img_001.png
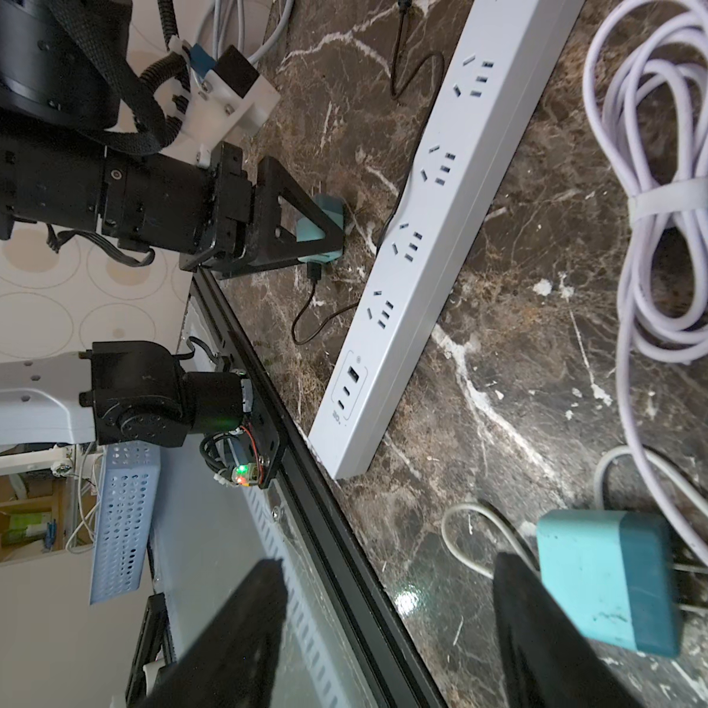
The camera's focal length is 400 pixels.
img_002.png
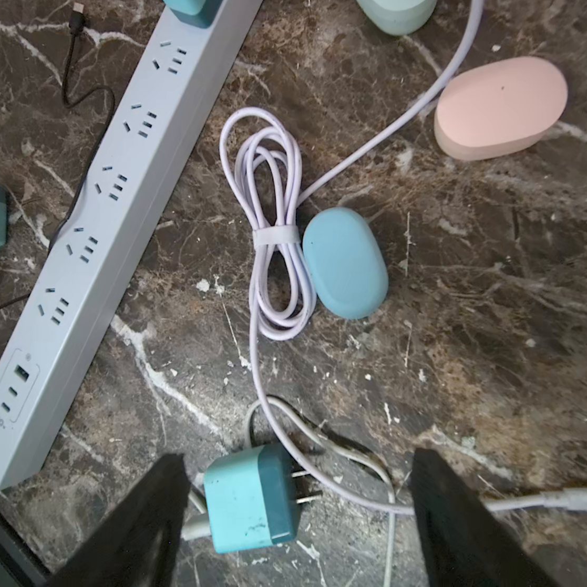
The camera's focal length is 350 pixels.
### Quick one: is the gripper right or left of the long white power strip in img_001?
Left.

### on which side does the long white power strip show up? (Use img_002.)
Left.

